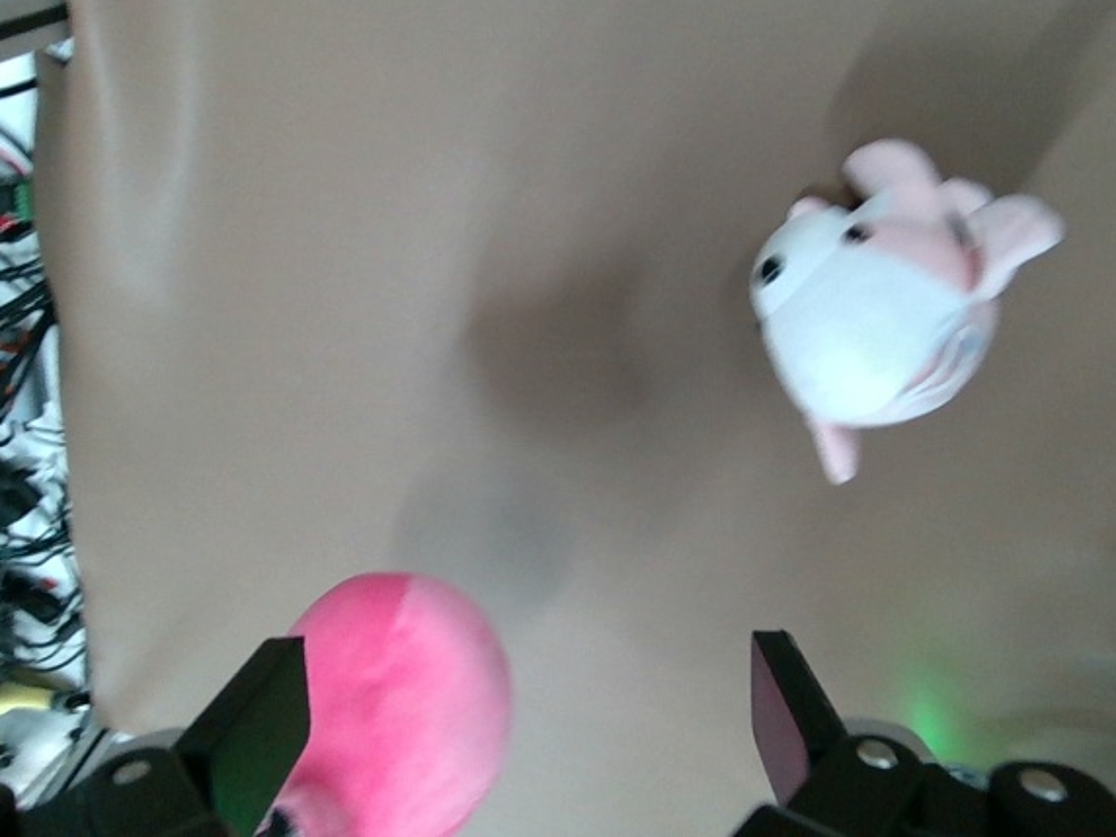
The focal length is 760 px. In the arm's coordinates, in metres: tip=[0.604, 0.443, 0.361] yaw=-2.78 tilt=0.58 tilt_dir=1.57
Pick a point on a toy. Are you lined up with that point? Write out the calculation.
Toy: pixel (873, 295)
Going straight down, the gripper lands at: (691, 106)
Gap right in the image ≈ 0.094 m
Gap up in the image ≈ -0.027 m
Image right, in the arm's axes = (cos(yaw), sin(yaw)) = (cos(-2.78), sin(-2.78)) = (-0.935, -0.354)
Image up, in the arm's axes = (-sin(yaw), cos(yaw)) = (0.354, -0.935)
Move = gap right × image right + gap up × image up = 0.094 × (-0.935, -0.354) + (-0.027) × (0.354, -0.935) = (-0.097, -0.008) m
Target = tip + move = (0.604, 0.443) + (-0.097, -0.008) = (0.507, 0.435) m
Length of the move = √((-0.097)² + (-0.008)²) = 0.097 m
Lined up (within 0.02 m)? 0.097 ≥ 0.02, so no
